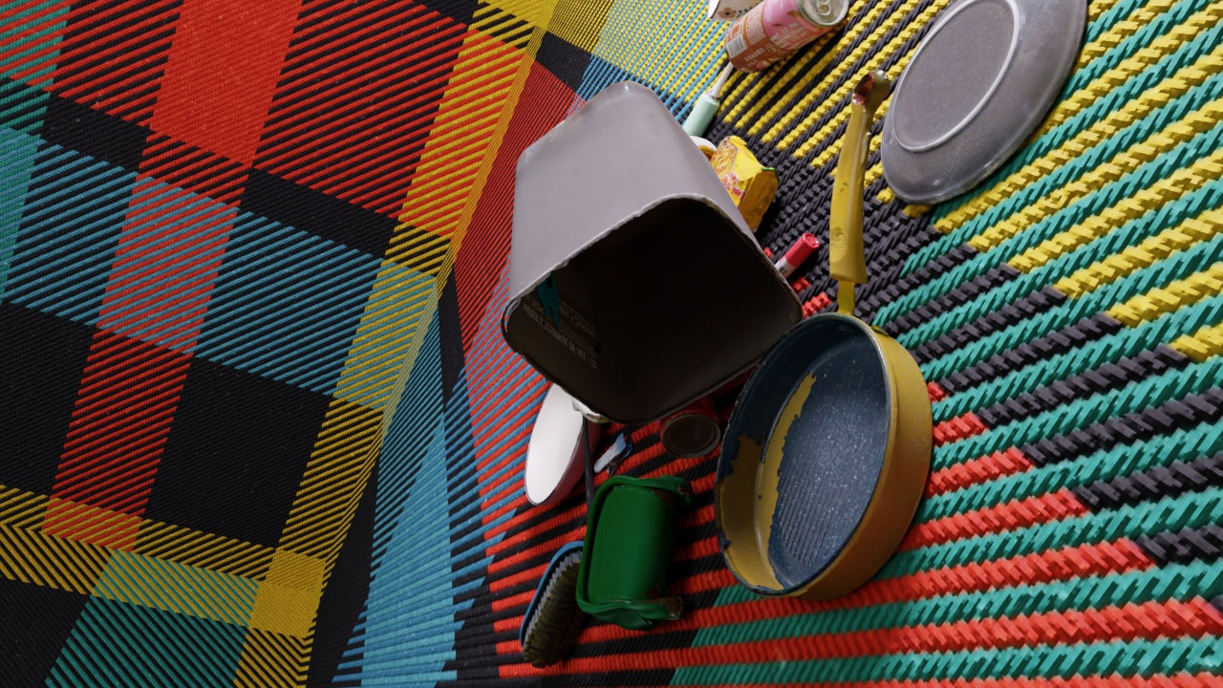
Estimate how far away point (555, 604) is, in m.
0.902
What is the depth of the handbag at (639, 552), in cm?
77.7
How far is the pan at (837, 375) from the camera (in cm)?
59.5
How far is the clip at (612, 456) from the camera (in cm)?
96.3
